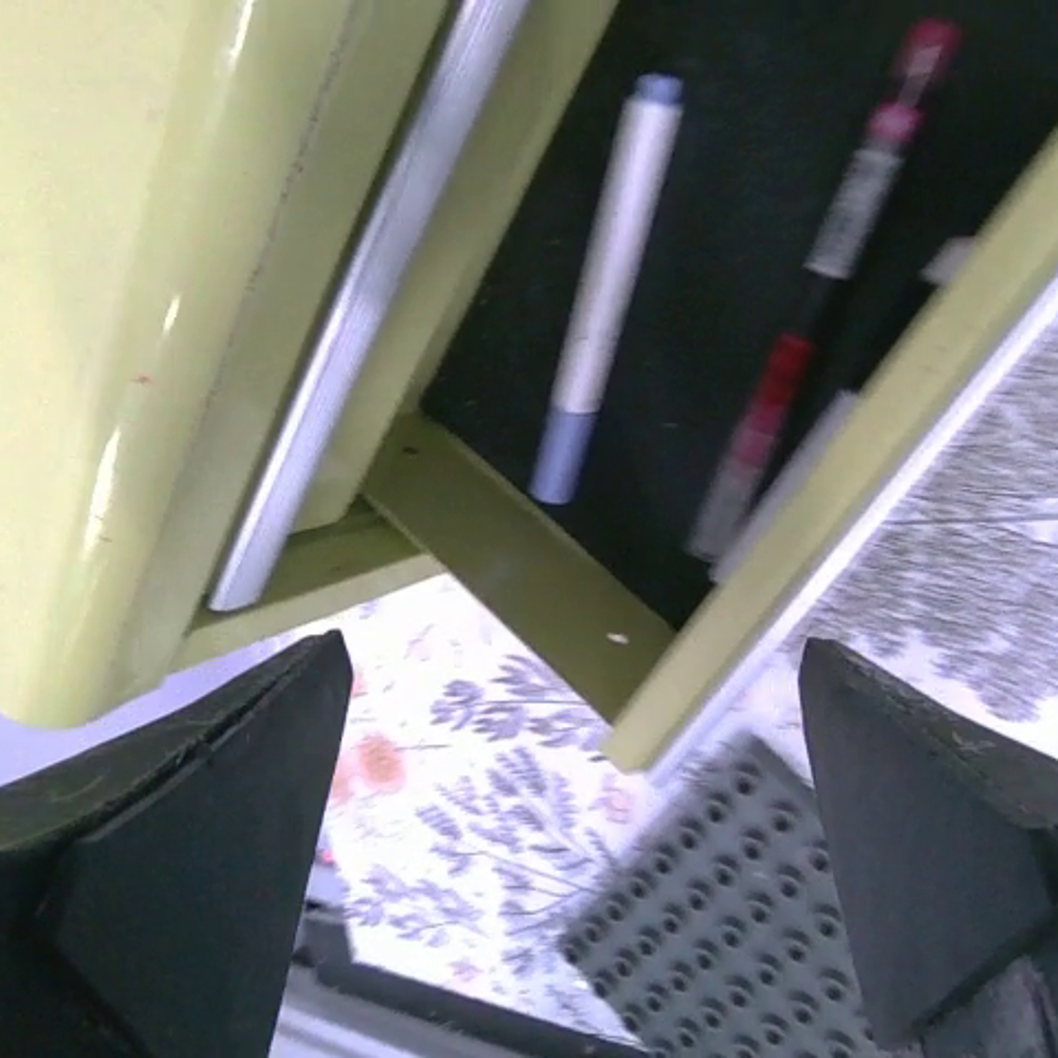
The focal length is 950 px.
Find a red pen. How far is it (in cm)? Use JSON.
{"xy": [926, 49], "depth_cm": 22.0}
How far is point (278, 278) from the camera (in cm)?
15.1
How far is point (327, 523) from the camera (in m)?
0.263
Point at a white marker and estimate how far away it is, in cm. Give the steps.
Position in the image: (653, 109)
Endpoints: (545, 500), (661, 75)
Size in the image = √((661 - 545)² + (500 - 75)²) = 441 px
Real size ≈ 12.3 cm
Depth = focal length · real size / size in the image = 950 · 12.3 / 441 = 26.5 cm
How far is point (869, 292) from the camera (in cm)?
23.9
